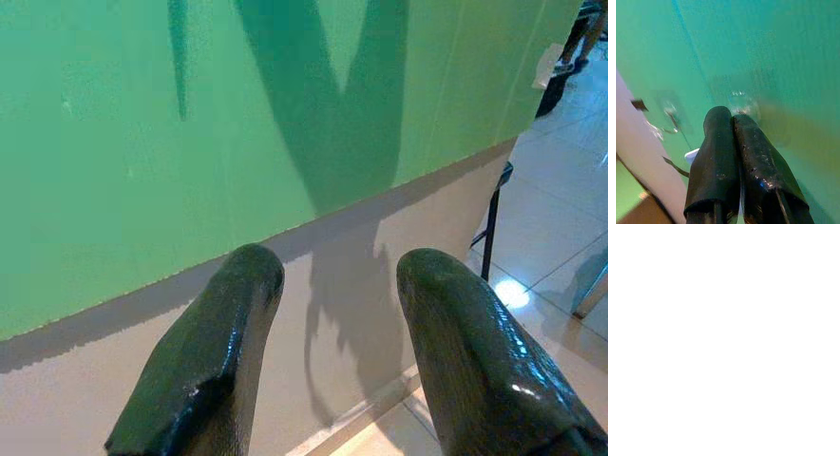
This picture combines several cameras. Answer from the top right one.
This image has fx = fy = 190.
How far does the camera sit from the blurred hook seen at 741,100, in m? The blurred hook seen at 741,100 sits about 0.119 m away.
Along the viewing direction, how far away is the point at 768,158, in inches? The depth is 2.6 in.
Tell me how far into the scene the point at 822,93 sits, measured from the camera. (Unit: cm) I'd say 8.5 cm.
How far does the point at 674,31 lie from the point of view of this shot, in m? I'd say 0.127 m.
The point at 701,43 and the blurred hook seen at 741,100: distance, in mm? Estimated: 43 mm.
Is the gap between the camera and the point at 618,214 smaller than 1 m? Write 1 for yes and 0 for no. 1
